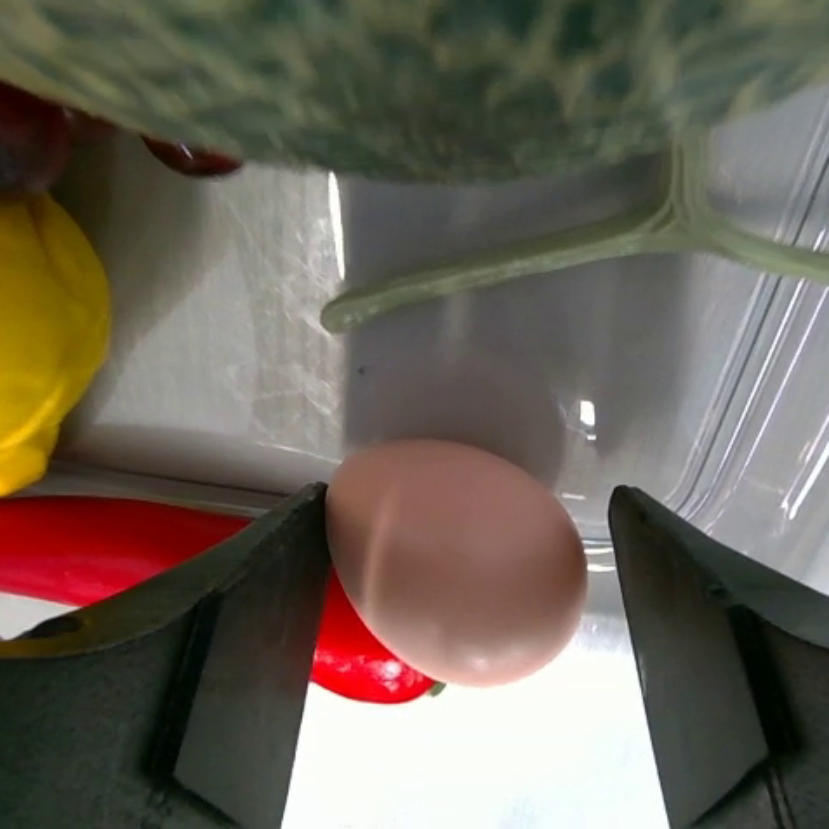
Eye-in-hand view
### If only the red pepper @ [63, 550] can be moved, which way, left or right, should it go in the camera image to line up with the gripper?
right

### With a dark bar growing down from the image's top, would the yellow fruit @ [18, 285] stay uncovered longer than the red pepper @ [63, 550]?
no

